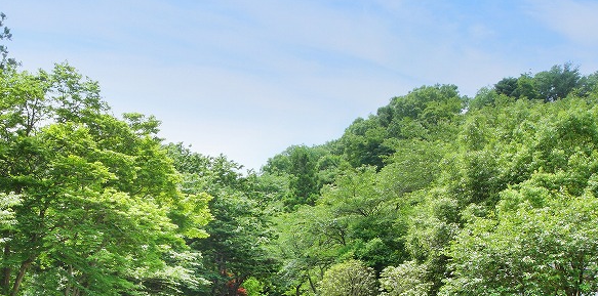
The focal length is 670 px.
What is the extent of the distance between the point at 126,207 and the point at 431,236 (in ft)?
36.4

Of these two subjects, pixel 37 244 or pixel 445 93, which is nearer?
pixel 37 244

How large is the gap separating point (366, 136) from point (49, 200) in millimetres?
47454

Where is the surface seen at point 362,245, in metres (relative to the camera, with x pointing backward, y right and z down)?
(-34.51, 2.96, 4.80)

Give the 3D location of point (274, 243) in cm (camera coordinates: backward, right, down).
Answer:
(-4413, -176, 617)

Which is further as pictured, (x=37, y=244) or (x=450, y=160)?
(x=450, y=160)

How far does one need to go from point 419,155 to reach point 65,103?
1871 centimetres

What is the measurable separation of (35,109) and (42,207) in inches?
159

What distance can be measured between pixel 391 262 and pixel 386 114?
44834 millimetres

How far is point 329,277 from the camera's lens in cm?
3205

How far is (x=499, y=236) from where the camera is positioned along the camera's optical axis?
20.8 m

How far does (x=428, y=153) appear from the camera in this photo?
117 ft

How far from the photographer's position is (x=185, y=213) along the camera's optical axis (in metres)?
28.8

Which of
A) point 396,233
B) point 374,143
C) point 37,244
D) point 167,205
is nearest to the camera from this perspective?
point 37,244

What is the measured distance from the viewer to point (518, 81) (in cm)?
7492

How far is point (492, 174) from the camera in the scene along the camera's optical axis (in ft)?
88.8

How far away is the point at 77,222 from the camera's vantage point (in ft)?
75.3

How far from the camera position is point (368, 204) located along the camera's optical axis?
36.7 meters

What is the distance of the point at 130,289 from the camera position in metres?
27.9

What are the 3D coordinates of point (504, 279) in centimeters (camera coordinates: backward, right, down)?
(-2080, 571, 374)

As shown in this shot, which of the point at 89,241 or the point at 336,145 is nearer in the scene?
the point at 89,241

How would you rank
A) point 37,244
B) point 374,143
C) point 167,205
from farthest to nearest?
point 374,143
point 167,205
point 37,244

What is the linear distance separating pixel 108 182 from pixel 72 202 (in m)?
2.66
